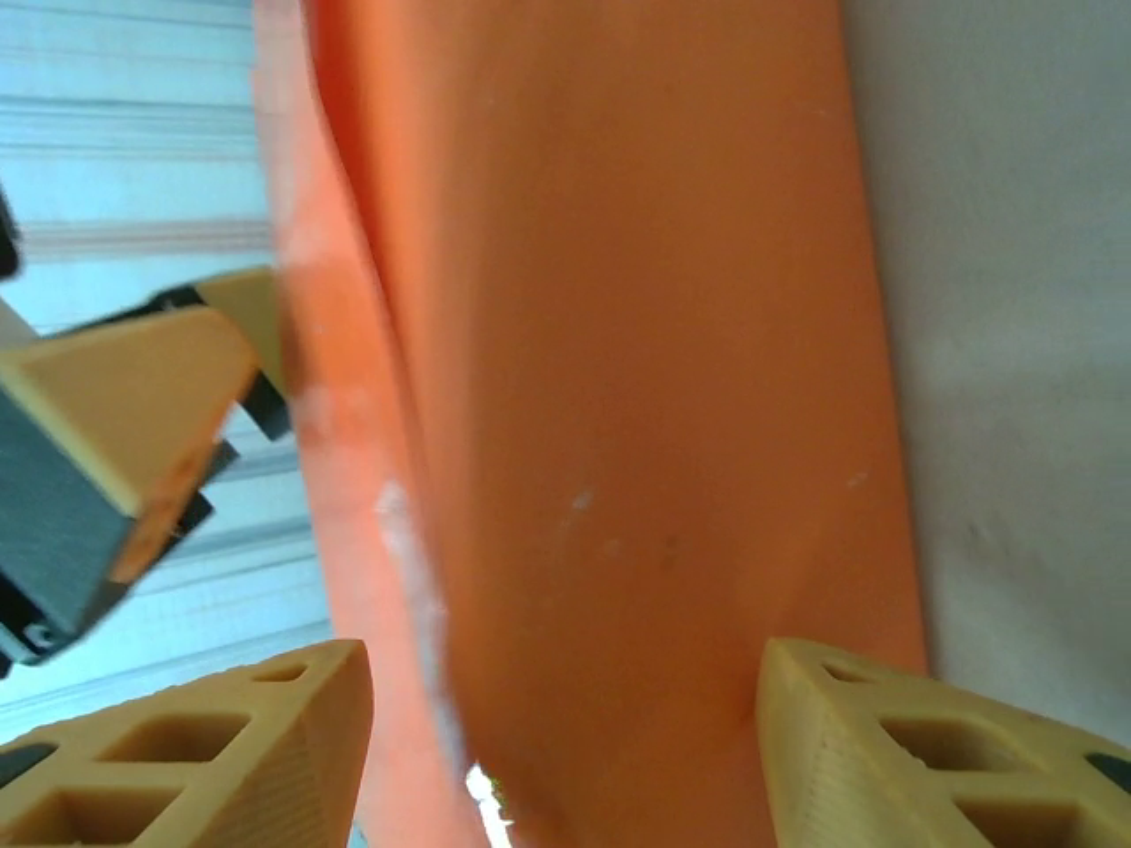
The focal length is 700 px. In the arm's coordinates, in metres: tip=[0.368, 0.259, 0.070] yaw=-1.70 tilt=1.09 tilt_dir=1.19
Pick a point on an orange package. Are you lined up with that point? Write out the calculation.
Orange package: pixel (610, 363)
Going straight down, the gripper lands at: (566, 670)
Error right in the picture ≈ -0.003 m
Error up in the picture ≈ 0.041 m
Picture right, in the arm's axes = (cos(yaw), sin(yaw)) = (cos(-1.70), sin(-1.70)) = (-0.129, -0.992)
Picture up, in the arm's axes = (-sin(yaw), cos(yaw)) = (0.992, -0.129)
Move = error right × picture right + error up × picture up = -0.003 × (-0.129, -0.992) + 0.041 × (0.992, -0.129) = (0.041, -0.002) m
New position = tip + move = (0.368, 0.259) + (0.041, -0.002) = (0.409, 0.257) m
Distance to move = √(0.041² + (-0.002)²) = 0.041 m
Lined up (within 0.02 m)? 0.041 ≥ 0.02, so no
